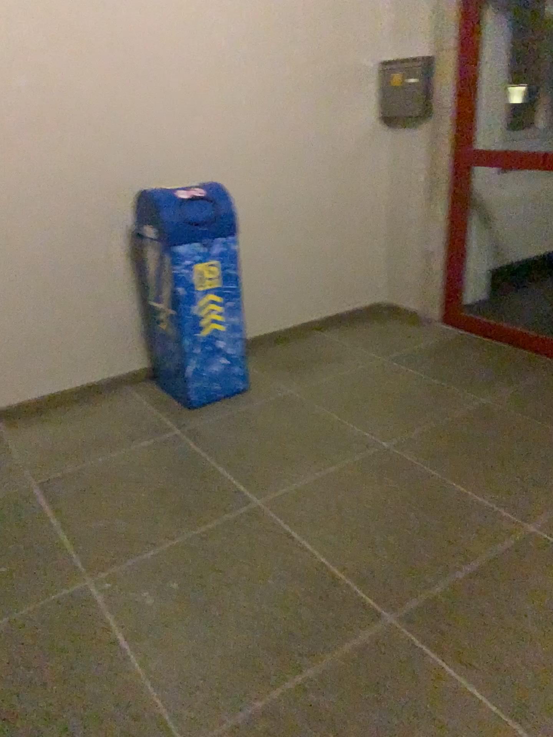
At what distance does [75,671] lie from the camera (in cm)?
171

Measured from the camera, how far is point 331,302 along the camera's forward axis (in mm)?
4055

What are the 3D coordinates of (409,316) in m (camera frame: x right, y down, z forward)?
(0.92, -0.30, 4.21)

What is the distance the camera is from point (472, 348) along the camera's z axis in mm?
3658

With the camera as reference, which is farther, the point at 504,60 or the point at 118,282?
the point at 504,60

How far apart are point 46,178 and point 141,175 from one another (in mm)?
471

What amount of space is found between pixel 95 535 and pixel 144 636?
54cm

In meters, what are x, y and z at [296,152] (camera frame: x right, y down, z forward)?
(0.13, -1.23, 3.62)

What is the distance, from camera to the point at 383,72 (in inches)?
142

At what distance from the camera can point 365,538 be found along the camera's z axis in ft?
7.02

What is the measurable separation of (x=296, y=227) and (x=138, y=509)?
2096 mm

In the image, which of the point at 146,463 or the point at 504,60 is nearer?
the point at 146,463

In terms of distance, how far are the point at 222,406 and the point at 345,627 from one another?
155cm

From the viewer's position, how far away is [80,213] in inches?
121

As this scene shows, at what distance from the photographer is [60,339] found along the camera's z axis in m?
3.20

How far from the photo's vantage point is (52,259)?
10.1 feet

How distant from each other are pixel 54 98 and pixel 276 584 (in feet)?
7.82

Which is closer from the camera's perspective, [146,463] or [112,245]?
[146,463]

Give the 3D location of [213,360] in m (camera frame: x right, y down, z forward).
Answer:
(-0.32, 0.00, 3.17)

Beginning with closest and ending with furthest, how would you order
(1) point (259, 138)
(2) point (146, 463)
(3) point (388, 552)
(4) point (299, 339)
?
(3) point (388, 552), (2) point (146, 463), (1) point (259, 138), (4) point (299, 339)

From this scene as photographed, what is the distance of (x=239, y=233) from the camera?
3.61 metres

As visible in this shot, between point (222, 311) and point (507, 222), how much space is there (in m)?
2.17

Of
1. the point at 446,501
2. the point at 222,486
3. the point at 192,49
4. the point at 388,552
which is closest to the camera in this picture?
the point at 388,552
